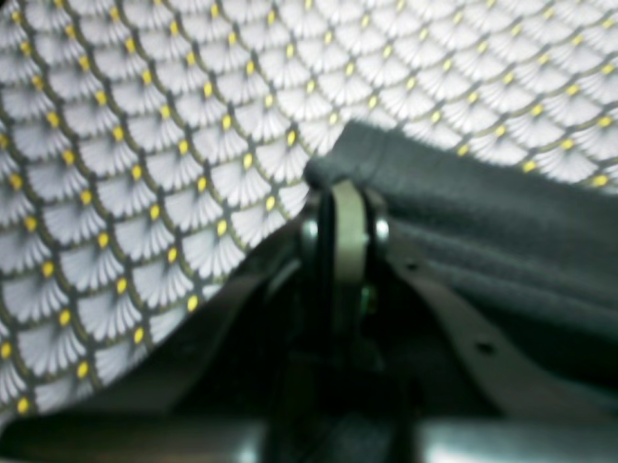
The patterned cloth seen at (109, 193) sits 0.199 m from the camera.
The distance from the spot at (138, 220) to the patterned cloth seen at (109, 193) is 0.024 m.
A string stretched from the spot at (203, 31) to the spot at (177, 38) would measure 0.017 m.
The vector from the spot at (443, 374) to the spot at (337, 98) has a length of 0.183 m.
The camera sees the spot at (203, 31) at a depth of 0.230 m.
